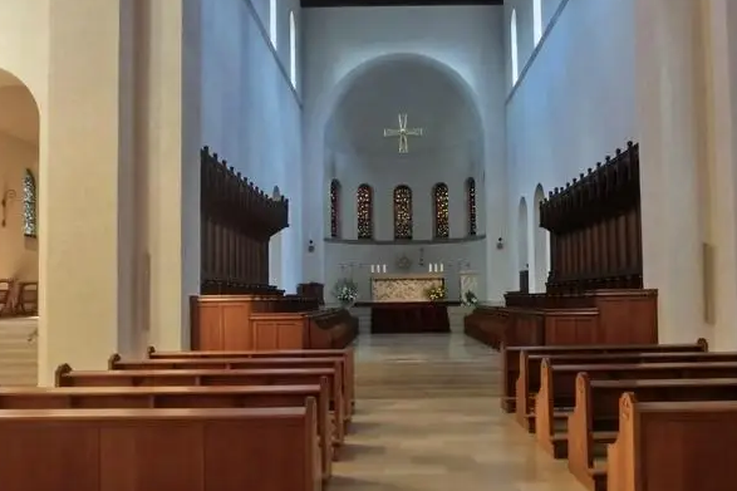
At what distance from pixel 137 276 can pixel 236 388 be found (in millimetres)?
4474

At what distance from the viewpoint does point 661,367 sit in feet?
18.9

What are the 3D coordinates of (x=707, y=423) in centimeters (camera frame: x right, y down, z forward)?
(184, 97, 396)

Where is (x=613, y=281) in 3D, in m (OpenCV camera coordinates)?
(4.18, 0.62, 12.62)

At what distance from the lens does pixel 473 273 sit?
25.1 m

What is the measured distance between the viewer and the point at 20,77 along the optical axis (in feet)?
34.1

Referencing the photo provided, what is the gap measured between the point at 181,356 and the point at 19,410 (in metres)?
2.88

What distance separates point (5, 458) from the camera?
4154 millimetres

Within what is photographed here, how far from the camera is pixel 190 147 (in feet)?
33.3

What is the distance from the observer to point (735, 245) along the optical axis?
8.02 metres

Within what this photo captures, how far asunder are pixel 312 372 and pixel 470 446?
5.20ft

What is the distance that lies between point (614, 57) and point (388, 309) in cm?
1094

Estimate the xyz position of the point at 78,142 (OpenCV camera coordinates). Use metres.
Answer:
(-3.25, -1.15, 8.58)

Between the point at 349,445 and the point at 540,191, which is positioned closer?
the point at 349,445

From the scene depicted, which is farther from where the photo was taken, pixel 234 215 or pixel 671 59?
pixel 234 215

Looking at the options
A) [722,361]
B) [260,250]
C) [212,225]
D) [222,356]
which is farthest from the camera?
[260,250]

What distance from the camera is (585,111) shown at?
15094 millimetres

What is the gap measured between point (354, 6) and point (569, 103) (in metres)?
10.8

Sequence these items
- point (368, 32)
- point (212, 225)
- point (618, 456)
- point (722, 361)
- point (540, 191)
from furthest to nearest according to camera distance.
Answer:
point (368, 32) → point (540, 191) → point (212, 225) → point (722, 361) → point (618, 456)

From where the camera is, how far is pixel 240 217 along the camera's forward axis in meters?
14.1

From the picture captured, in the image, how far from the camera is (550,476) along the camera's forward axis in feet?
17.6

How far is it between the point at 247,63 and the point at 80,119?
804 centimetres
